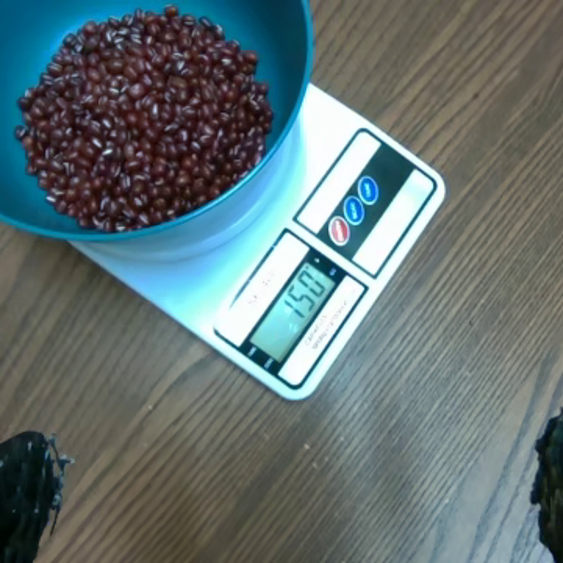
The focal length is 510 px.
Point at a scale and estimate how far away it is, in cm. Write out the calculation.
Location: (271, 272)
Endpoints: (186, 326), (344, 106)
Size in pixels = √((344 − 186)² + (326 − 106)²) = 271 px
True size ≈ 15.0 cm
Distance = focal length × true size / size in pixels = 510 × 15.0 / 271 = 28.2 cm
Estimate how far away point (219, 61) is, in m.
0.259
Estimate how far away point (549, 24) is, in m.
0.326
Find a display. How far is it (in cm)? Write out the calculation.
Location: (288, 319)
Endpoints: (265, 351), (322, 272)
Size in pixels = √((322 − 265)² + (351 − 272)²) = 97 px
True size ≈ 5.1 cm
Distance = focal length × true size / size in pixels = 510 × 5.1 / 97 = 26.8 cm
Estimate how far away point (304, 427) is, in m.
0.276
